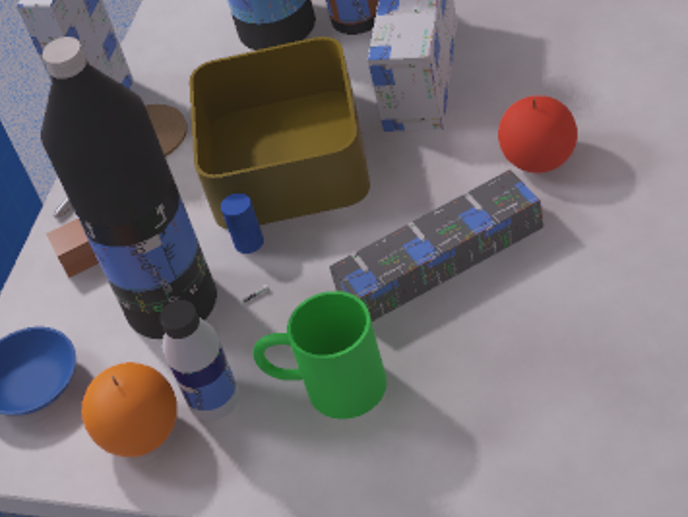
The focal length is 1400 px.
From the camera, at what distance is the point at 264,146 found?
1409 millimetres

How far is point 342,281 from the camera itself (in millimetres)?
1227

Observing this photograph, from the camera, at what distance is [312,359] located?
1.118 metres

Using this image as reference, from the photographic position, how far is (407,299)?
124.4cm

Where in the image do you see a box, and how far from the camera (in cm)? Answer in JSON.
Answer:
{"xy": [413, 41], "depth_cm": 132.7}

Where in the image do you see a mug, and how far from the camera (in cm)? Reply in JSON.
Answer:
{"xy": [340, 374], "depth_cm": 113.1}

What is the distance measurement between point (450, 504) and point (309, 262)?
0.295m

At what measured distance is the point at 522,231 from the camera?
4.142ft

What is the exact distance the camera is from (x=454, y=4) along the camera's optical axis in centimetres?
146.5

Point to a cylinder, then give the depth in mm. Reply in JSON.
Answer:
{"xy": [243, 223], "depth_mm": 1289}

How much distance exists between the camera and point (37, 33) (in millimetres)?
1366

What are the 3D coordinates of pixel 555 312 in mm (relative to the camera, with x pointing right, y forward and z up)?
(183, 1210, -47)

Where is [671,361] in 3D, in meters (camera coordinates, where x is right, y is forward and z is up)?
(0.270, 1.156, -0.085)

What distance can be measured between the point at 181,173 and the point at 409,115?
0.239 meters

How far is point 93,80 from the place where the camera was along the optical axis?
1.084 metres
